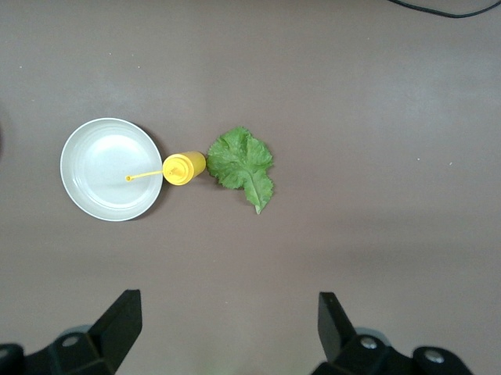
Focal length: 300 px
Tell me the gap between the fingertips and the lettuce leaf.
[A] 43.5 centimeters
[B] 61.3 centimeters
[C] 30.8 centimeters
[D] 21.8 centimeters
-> [A]
